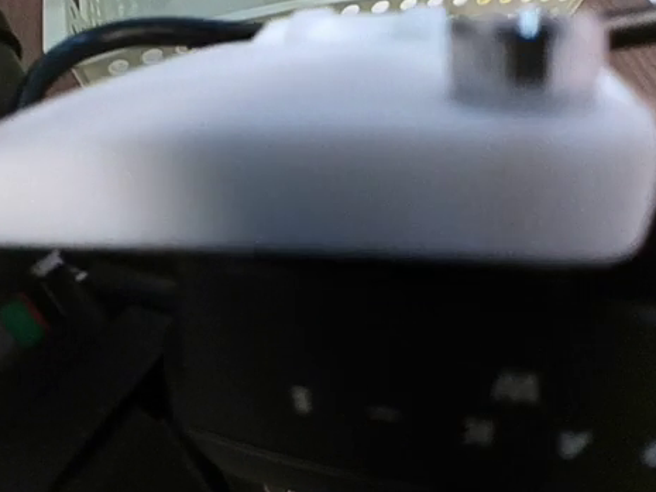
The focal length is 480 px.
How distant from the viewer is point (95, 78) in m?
0.190

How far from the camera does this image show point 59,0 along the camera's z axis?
0.174 meters

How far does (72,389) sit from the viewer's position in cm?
5.6

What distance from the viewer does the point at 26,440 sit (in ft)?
0.156

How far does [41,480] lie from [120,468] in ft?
0.043

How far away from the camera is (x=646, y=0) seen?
355mm

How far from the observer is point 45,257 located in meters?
0.061

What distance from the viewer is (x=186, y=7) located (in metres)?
0.280

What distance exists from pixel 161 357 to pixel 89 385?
0.013m

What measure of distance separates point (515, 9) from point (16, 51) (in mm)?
242

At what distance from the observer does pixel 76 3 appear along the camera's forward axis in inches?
8.07

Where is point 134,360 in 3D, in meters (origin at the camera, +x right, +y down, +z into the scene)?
(-0.028, 0.016, 0.065)

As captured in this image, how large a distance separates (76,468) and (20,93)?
0.193ft

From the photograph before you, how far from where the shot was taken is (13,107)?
0.064 m

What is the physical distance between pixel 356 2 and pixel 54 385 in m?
0.191

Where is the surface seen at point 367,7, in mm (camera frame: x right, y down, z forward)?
(18, -108, 198)

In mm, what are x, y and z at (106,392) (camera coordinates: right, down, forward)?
(-31, 20, 59)
